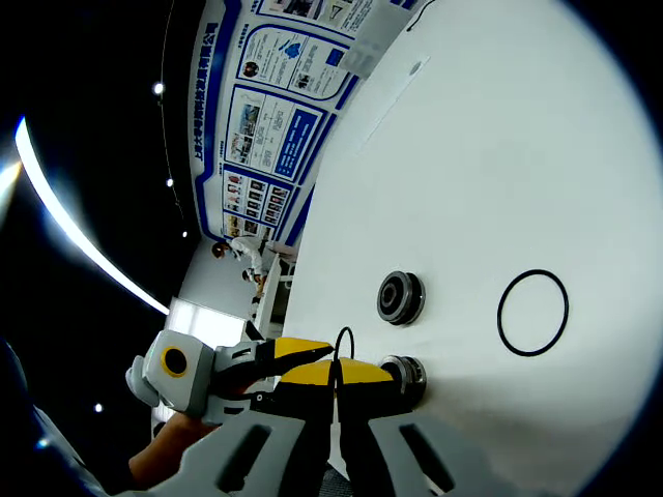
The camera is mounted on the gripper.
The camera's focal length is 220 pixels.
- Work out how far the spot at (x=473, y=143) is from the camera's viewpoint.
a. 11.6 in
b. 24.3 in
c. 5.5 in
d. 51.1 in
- c
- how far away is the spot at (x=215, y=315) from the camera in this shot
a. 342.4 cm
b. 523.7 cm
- a
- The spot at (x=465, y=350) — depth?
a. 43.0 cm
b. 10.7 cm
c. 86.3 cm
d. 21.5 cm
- b
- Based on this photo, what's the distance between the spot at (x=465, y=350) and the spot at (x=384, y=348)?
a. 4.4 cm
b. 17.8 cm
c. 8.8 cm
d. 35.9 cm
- c
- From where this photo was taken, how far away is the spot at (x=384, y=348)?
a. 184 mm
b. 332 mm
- a
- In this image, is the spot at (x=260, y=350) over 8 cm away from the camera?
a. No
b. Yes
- b
